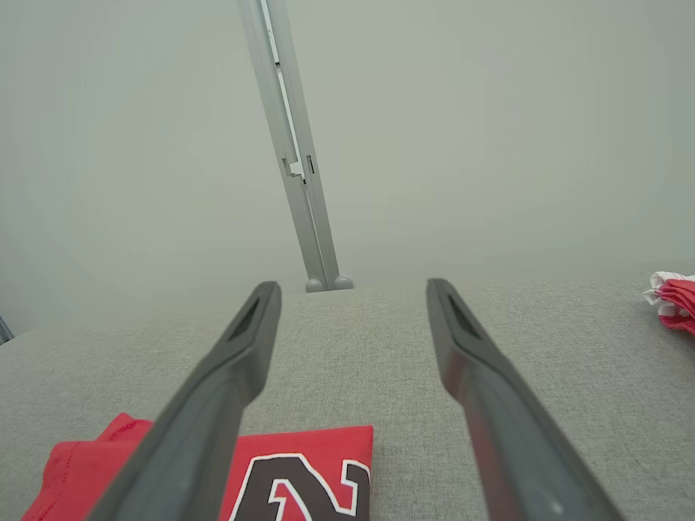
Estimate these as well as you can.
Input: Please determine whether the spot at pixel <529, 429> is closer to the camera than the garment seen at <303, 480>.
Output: yes
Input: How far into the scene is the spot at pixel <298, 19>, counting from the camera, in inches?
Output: It's 24.1 in away.
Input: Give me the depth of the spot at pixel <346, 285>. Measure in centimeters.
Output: I'd say 80.8 cm.
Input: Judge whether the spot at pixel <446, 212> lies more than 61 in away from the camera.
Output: no
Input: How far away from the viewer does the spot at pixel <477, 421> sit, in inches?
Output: Looks like 2.9 in.
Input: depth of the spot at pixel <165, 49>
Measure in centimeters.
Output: The camera is 65.7 cm from the spot at pixel <165, 49>.
